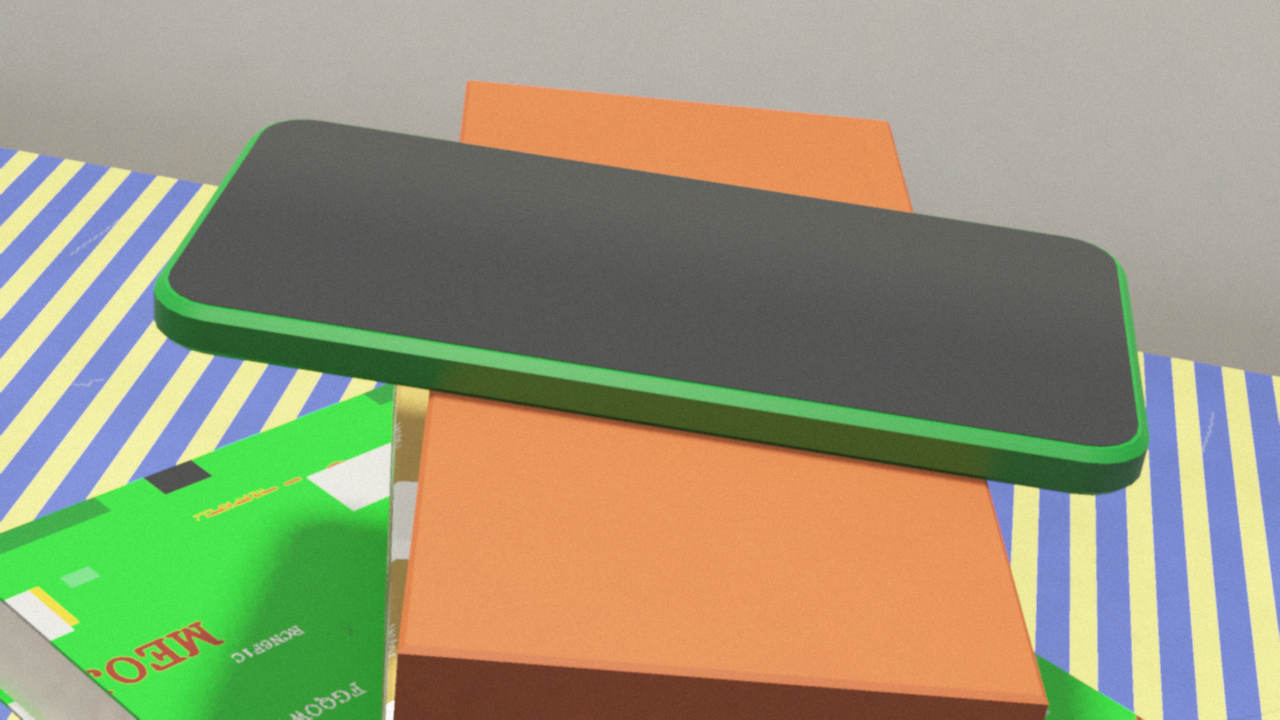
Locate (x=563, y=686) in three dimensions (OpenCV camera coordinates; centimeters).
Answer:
(-0.9, 4.0, 28.2)

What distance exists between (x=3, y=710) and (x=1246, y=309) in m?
0.41

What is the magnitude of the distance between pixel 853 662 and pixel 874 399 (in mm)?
53

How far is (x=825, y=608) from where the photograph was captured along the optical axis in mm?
296

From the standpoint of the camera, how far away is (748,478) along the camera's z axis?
320 millimetres

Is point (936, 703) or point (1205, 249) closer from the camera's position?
point (936, 703)

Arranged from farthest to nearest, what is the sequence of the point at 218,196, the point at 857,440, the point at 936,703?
1. the point at 218,196
2. the point at 857,440
3. the point at 936,703

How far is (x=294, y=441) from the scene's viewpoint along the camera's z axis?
1.498 feet

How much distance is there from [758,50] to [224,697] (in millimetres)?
366

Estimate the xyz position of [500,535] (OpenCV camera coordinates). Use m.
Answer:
(-0.019, 0.023, 0.301)

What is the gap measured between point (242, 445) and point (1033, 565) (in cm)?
22.6

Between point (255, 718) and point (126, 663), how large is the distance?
0.03 metres

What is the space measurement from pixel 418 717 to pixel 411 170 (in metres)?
0.12

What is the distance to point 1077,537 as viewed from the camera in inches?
23.58

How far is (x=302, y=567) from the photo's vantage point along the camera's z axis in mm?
420

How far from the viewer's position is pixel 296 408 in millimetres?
610

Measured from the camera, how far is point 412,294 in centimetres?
33.8

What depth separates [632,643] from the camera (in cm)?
28.4

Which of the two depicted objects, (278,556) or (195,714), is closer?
(195,714)

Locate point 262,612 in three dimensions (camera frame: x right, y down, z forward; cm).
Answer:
(-6.8, 4.5, 40.7)

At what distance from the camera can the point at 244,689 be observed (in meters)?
0.39

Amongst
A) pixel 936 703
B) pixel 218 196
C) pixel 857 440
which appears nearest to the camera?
pixel 936 703
